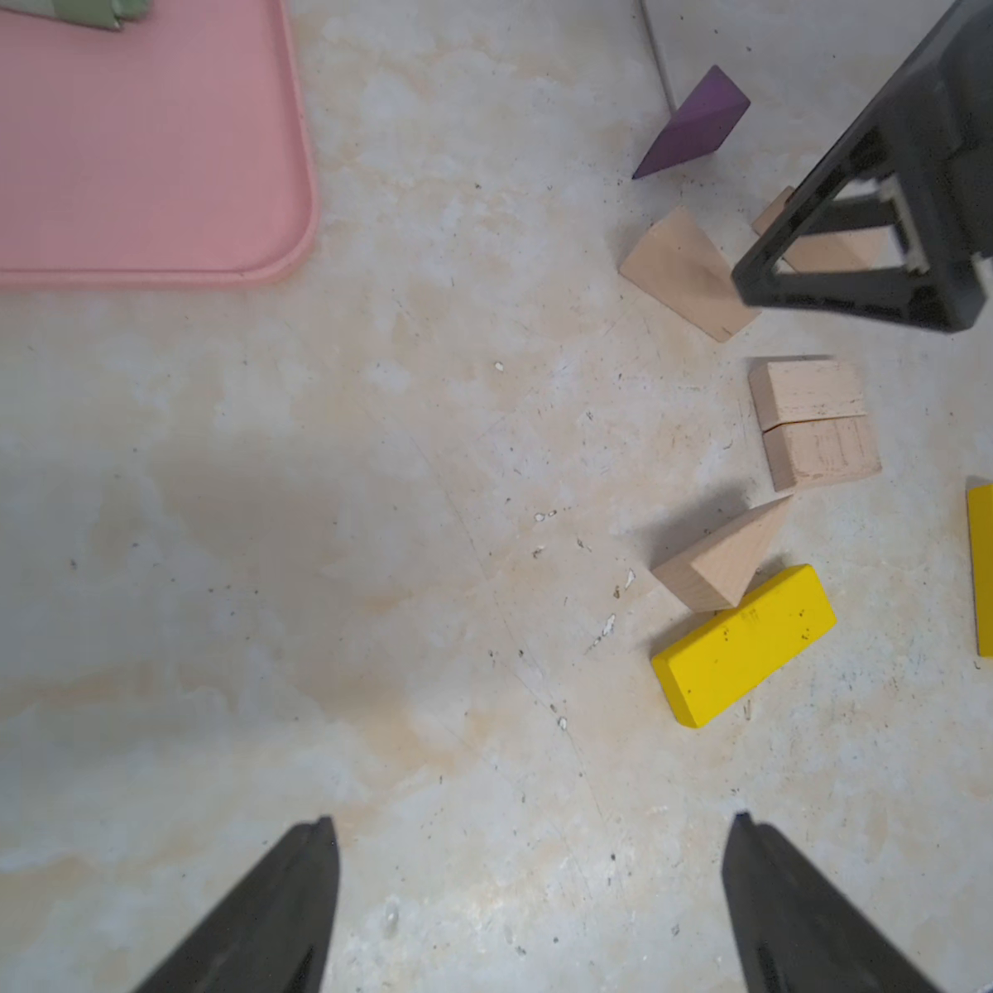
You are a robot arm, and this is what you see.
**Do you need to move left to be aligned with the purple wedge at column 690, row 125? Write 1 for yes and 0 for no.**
0

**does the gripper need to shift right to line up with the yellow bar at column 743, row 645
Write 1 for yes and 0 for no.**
1

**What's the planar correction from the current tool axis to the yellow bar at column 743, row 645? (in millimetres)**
101 millimetres right and 66 millimetres down

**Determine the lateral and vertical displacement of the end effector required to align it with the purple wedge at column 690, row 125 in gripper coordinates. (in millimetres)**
89 millimetres right and 123 millimetres up

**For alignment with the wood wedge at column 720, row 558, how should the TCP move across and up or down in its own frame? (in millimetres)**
86 millimetres right and 29 millimetres down

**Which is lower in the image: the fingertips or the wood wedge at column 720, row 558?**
the fingertips

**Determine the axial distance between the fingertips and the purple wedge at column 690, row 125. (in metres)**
0.256 metres

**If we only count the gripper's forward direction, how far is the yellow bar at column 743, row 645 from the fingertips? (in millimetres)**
125 millimetres

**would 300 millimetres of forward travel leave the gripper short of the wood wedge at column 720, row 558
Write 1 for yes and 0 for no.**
0

